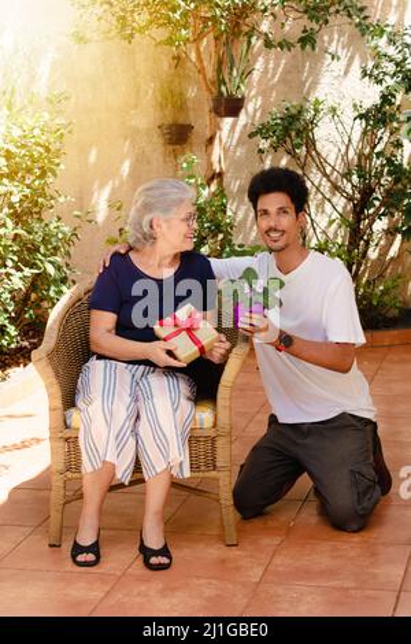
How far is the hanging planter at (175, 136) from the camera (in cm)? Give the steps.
Edges: (158, 128), (193, 128)
Physical size ≈ 21.8 cm
Apparent size = 193 − 158 = 35 px
Focal length ≈ 1160 px
Depth = focal length × physical size ÷ apparent size = 1160 × 21.8 ÷ 35 = 722.5 cm
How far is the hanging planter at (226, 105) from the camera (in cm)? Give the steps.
Edges: (212, 107), (243, 107)
Physical size ≈ 18.5 cm
Apparent size = 243 − 212 = 31 px
Depth = focal length × physical size ÷ apparent size = 1160 × 18.5 ÷ 31 = 692.3 cm
